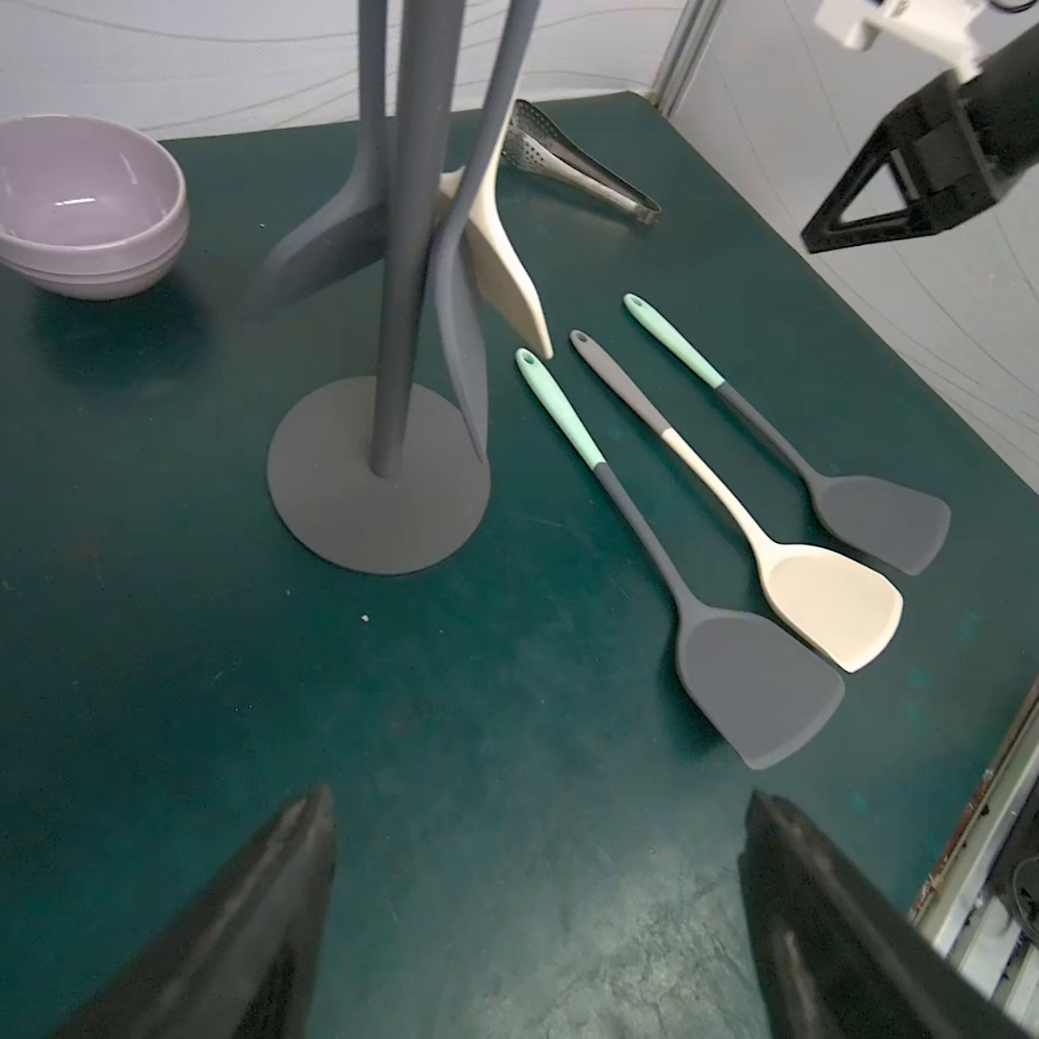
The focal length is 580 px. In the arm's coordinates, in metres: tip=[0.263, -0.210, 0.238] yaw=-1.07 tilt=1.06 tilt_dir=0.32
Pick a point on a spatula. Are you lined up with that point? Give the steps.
Spatula: at (758, 683)
Going straight down, the gripper lands at: (400, 873)
Offset right in the image: about 0.202 m
Offset up in the image: about 0.092 m
Image right, in the arm's axes = (cos(yaw), sin(yaw)) = (cos(-1.07), sin(-1.07)) = (0.480, -0.877)
Image up, in the arm's axes = (-sin(yaw), cos(yaw)) = (0.877, 0.480)
Move = offset right * image right + offset up * image up = 0.202 * (0.480, -0.877) + 0.092 * (0.877, 0.480) = (0.178, -0.133) m
Goal = tip + move = (0.263, -0.210) + (0.178, -0.133) = (0.441, -0.343) m
Distance to move = sqrt(0.178^2 + (-0.133)^2) = 0.222 m
Lined up (within 0.02 m)? 0.222 >= 0.02, so no
